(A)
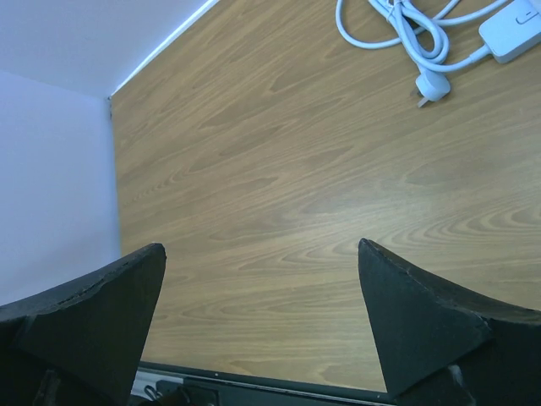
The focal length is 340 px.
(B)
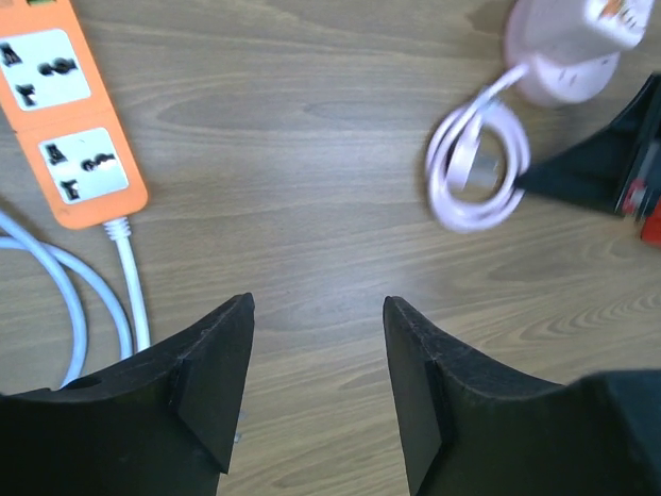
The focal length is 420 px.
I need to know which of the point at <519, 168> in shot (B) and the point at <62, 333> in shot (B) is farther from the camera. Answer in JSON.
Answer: {"value": "point at <519, 168> in shot (B)"}
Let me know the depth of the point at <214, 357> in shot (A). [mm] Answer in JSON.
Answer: {"value_mm": 615}
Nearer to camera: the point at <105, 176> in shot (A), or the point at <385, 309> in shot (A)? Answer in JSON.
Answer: {"value": "point at <385, 309> in shot (A)"}
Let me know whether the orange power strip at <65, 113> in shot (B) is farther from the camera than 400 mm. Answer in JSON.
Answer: {"value": false}
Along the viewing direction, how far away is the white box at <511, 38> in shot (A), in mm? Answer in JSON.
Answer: {"value_mm": 326}
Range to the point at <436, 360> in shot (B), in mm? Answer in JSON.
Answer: {"value_mm": 86}
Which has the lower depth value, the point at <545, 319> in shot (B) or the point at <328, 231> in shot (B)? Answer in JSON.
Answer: {"value": "point at <328, 231> in shot (B)"}
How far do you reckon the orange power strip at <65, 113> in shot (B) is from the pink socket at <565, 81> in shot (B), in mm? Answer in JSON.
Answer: {"value_mm": 353}
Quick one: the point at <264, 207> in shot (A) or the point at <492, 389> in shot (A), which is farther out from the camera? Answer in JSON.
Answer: {"value": "point at <264, 207> in shot (A)"}
